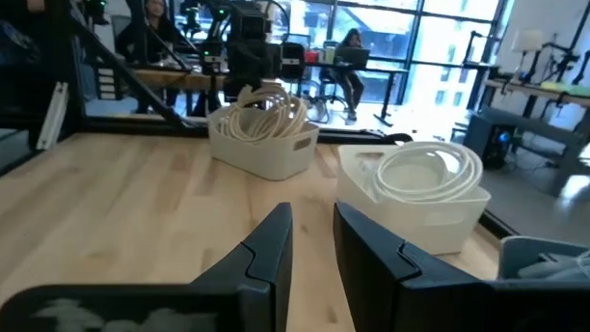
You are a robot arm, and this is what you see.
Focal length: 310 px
- the depth at the surface at 533,200 (m)? Return JSON.
- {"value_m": 2.66}
- If I'm looking through this camera, how far away is the surface at 223,55 (m)? Return JSON.
- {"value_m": 0.56}
- In this picture, how far from the camera is the surface at 520,75 (m)? Return JSON.
- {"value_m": 3.41}
- i need the depth for the surface at 257,49
In m, please. Return JSON.
- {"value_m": 0.54}
- Tell me whether the surface at 333,82 is closer to the camera than the surface at 491,193. Return JSON.
- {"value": false}
- distance from camera to the surface at 369,229 (m)? Return JSON.
- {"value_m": 0.09}
- Measure the straight-line distance from the surface at 333,82 to the surface at 223,55. In m, please. Return JSON.
- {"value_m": 3.83}
